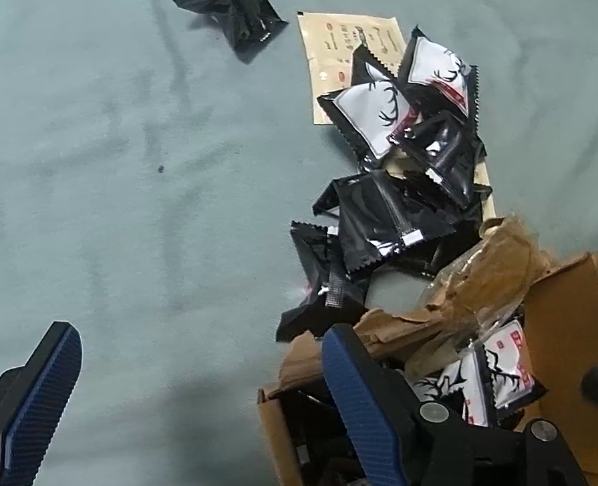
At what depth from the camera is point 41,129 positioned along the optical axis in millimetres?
218

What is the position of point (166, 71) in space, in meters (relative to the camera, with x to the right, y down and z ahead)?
(-0.082, -0.112, 0.240)

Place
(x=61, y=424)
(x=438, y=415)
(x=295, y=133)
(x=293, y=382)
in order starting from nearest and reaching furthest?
(x=438, y=415), (x=293, y=382), (x=61, y=424), (x=295, y=133)

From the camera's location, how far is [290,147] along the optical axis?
0.778 feet

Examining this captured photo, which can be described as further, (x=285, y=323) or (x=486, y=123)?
(x=486, y=123)

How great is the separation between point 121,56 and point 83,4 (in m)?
0.074

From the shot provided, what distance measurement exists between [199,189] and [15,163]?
0.403ft

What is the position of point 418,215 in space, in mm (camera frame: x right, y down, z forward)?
(59, -12, 197)

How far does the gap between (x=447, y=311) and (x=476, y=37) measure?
9.85 inches

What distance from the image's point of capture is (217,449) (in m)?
0.192

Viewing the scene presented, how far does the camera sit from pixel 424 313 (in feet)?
0.464

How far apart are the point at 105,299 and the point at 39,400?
0.136 meters

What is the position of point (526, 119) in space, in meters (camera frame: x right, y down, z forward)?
(0.176, -0.086, 0.267)

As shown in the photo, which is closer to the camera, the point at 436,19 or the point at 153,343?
the point at 153,343

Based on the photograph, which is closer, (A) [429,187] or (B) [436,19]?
(A) [429,187]

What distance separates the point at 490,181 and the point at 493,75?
9.2cm

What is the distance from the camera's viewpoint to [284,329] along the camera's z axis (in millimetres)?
206

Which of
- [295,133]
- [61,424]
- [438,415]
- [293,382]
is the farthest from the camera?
[295,133]

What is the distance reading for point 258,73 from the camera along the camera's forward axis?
0.247m

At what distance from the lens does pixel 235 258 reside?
0.217 m

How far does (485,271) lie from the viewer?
14.2cm

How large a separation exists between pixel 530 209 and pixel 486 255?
0.468 feet

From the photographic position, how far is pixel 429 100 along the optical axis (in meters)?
0.223
